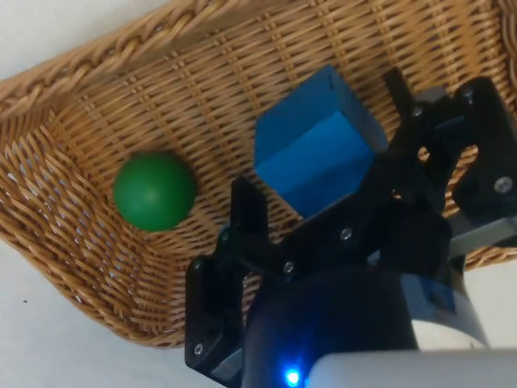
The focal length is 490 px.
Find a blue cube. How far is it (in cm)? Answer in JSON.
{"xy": [318, 141], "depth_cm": 21.1}
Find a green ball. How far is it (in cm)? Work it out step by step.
Pixel: (155, 186)
Endpoints: (125, 163), (182, 220)
Apparent size = √((182 − 125)² + (220 − 163)²) = 81 px
Actual size ≈ 4.2 cm
Distance = focal length × actual size / apparent size = 490 × 4.2 / 81 = 25.4 cm
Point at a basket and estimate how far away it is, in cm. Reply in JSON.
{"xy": [182, 81], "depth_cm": 25.7}
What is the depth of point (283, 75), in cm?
25.4
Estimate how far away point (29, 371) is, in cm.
44.0
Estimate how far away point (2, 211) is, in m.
0.25
